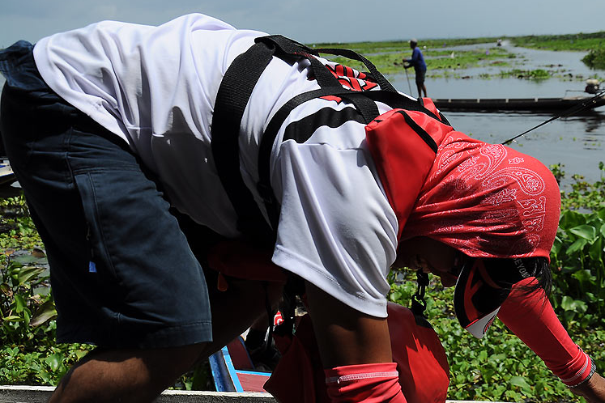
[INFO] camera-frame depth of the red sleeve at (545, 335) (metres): 2.1
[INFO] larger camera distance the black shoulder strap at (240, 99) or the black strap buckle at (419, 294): black strap buckle
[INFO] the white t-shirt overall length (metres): 0.7
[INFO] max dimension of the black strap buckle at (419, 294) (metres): 0.1
